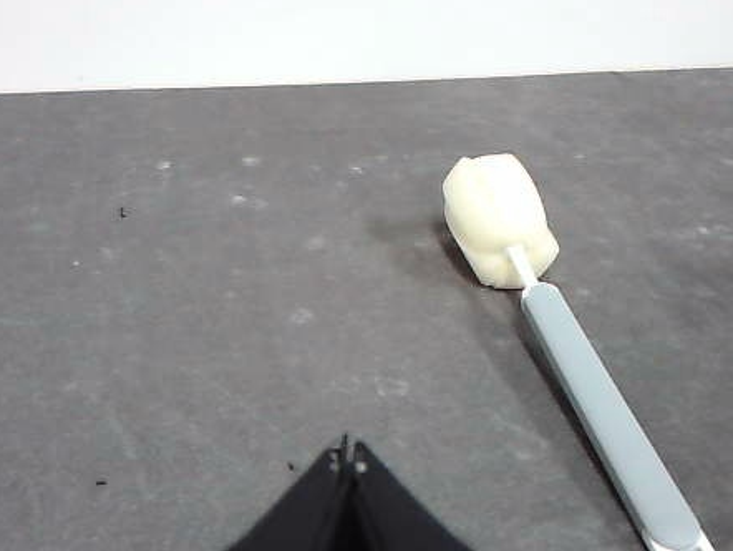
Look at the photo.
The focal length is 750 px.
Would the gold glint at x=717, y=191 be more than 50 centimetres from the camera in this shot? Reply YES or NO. I can't spot any gold glint.
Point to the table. x=105, y=332
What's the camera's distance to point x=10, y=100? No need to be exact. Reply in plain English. 66 centimetres from the camera.
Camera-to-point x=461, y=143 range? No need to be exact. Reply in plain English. I'd say 63 centimetres.
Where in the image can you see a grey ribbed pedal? No grey ribbed pedal in view, so I can't say.
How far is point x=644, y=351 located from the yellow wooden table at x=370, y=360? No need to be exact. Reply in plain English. I can't tell, because I don't see any yellow wooden table.
